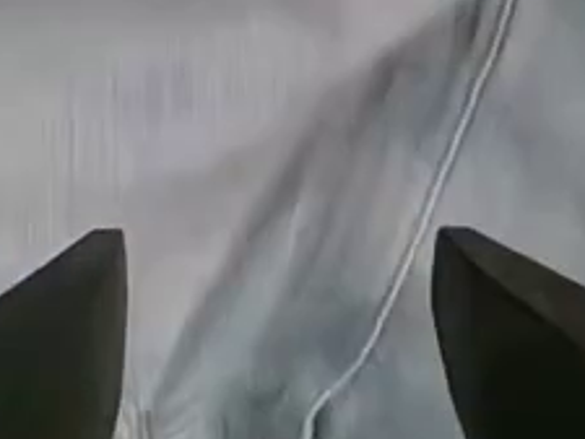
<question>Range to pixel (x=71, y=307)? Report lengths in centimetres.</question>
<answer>8.0 centimetres.</answer>
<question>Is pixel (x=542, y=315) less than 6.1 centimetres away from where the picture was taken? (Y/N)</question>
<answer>N</answer>
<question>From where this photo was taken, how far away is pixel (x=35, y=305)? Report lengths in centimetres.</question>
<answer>Approximately 7.9 centimetres.</answer>
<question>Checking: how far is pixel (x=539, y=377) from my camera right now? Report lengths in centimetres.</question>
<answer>Depth: 8.1 centimetres.</answer>
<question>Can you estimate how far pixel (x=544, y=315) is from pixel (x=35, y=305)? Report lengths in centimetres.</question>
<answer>Close to 4.7 centimetres.</answer>
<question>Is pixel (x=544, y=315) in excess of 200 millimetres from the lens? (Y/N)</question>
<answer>N</answer>
